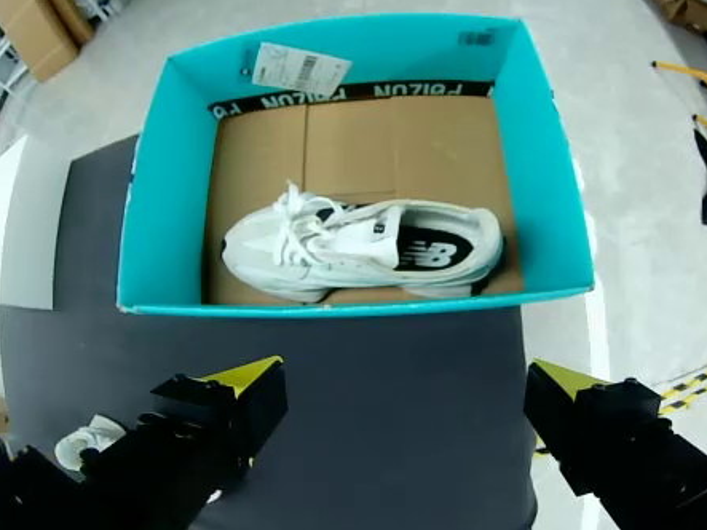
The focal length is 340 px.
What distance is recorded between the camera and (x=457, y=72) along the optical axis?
35.0cm

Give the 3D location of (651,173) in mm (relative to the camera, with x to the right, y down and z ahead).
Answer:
(1345, -411, 1053)

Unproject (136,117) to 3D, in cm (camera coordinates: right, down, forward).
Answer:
(-127.3, -78.9, 149.8)

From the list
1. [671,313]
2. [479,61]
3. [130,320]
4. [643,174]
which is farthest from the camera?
[643,174]

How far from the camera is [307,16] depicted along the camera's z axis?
143.9cm

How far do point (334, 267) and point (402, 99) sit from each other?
0.857 ft

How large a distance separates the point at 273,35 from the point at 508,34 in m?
0.252

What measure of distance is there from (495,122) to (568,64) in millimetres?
1419

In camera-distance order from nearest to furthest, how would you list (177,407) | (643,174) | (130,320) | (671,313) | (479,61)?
(177,407)
(479,61)
(130,320)
(671,313)
(643,174)

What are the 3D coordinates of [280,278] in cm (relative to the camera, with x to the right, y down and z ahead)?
(-7.3, 1.4, 32.9)

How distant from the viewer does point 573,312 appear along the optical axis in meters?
1.046

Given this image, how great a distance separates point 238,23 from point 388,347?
1990mm

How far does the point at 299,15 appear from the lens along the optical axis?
1449 millimetres

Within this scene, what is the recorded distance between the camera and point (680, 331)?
933mm

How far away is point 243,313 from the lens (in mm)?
239

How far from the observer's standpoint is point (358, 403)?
1.200 ft

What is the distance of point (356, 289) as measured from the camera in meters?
0.380

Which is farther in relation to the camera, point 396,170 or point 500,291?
point 396,170

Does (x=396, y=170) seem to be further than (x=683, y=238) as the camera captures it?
No

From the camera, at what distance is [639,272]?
3.326ft

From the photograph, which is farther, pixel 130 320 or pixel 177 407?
pixel 130 320

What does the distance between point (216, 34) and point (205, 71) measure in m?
1.728

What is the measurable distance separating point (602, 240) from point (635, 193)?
0.317m
